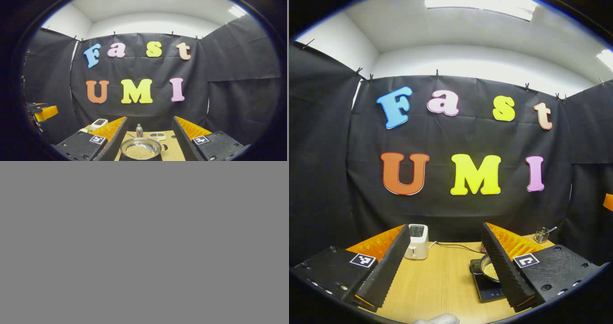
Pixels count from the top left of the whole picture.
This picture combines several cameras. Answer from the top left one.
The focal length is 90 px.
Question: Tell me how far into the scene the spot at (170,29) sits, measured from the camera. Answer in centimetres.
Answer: It's 122.2 centimetres away.

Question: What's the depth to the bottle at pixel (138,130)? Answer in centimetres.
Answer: Depth: 67.2 centimetres.

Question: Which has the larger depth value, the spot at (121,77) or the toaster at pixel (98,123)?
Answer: The farther one is the spot at (121,77).

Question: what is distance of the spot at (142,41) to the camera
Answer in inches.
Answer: Depth: 45.3 inches.

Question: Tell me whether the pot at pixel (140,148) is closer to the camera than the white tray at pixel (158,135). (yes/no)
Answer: yes

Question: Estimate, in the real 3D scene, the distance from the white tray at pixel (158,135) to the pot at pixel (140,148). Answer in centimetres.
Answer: I'd say 29.9 centimetres.

